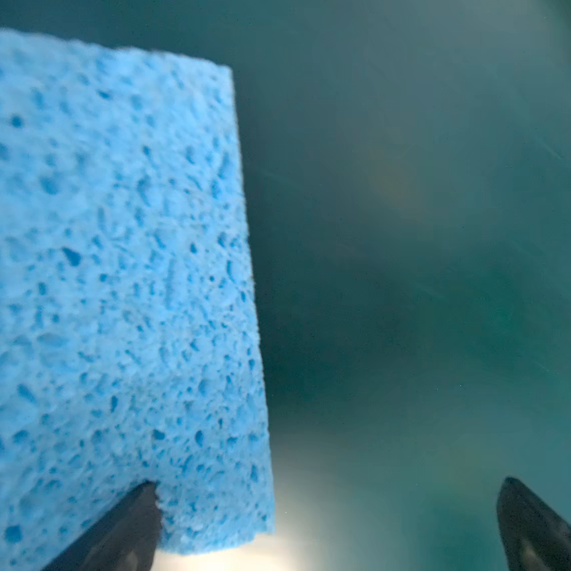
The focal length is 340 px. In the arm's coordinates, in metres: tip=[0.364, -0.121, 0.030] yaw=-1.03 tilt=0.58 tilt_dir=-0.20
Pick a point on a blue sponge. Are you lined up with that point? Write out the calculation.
Blue sponge: pixel (59, 364)
Spot straight below the gripper: (298, 454)
Error right in the image: about -0.061 m
Error up in the image: about 0.039 m
Image right, in the arm's axes = (cos(yaw), sin(yaw)) = (cos(-1.03), sin(-1.03)) = (0.515, -0.857)
Image up, in the arm's axes = (-sin(yaw), cos(yaw)) = (0.857, 0.515)
Move = error right * image right + error up * image up = -0.061 * (0.515, -0.857) + 0.039 * (0.857, 0.515) = (0.002, 0.072) m
New position = tip + move = (0.364, -0.121) + (0.002, 0.072) = (0.366, -0.049) m
Length of the move = sqrt(0.002^2 + 0.072^2) = 0.072 m
Lined up (within 0.02 m)? 0.072 >= 0.02, so no
